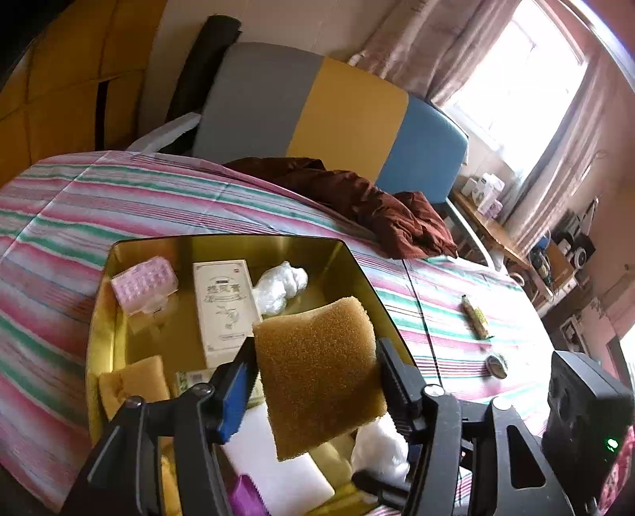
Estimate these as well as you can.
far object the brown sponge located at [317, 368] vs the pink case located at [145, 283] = pink case
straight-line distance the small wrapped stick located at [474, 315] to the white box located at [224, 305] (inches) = 17.8
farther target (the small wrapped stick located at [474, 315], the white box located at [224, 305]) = small wrapped stick
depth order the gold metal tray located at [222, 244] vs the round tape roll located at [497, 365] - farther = round tape roll
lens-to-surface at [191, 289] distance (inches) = 9.5
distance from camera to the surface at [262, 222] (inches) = 14.2
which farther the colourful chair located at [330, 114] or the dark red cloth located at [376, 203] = colourful chair
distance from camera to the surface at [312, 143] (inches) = 32.2
